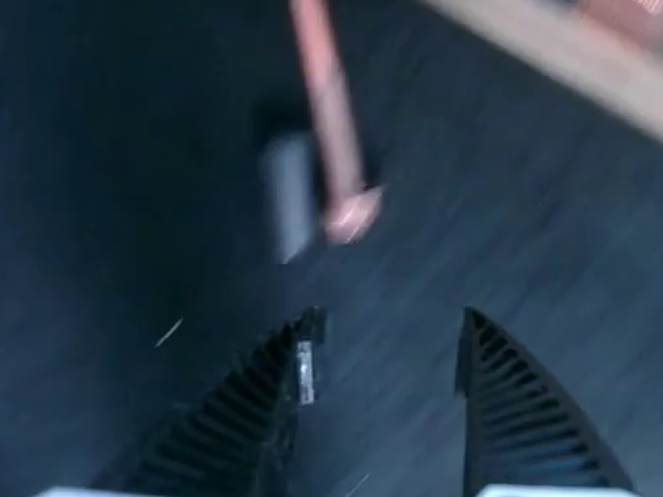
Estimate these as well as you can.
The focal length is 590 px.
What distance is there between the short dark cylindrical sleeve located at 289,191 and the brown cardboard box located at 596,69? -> about 10.4 centimetres
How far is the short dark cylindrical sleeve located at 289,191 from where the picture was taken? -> about 20.7 centimetres
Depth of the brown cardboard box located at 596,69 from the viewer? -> about 16.2 centimetres
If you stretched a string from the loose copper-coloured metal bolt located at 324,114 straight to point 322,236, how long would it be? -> about 4.4 centimetres
